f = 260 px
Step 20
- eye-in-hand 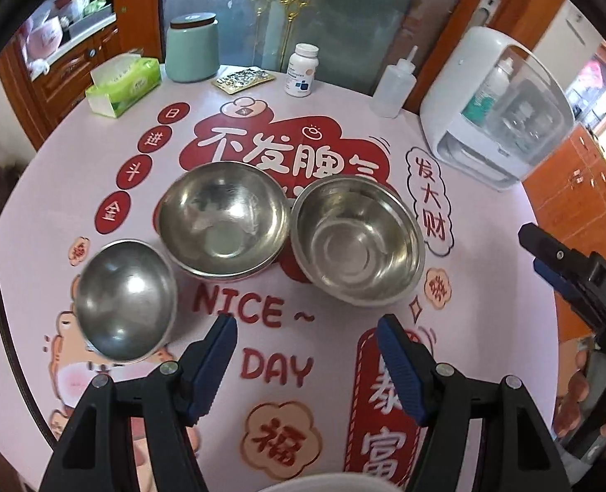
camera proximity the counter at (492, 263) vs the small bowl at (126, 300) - The small bowl
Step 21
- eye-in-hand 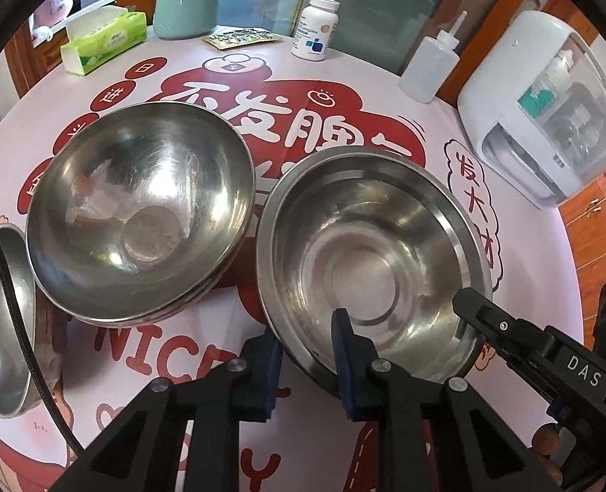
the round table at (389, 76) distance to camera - 34 centimetres
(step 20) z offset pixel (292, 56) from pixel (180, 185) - 14 centimetres
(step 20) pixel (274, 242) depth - 22 centimetres
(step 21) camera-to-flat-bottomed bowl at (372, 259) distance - 18 centimetres
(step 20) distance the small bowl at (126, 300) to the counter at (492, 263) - 52 centimetres
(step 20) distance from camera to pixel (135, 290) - 20 centimetres
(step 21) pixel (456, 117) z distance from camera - 34 centimetres
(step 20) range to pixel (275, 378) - 23 centimetres
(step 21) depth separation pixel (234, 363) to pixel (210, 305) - 6 centimetres
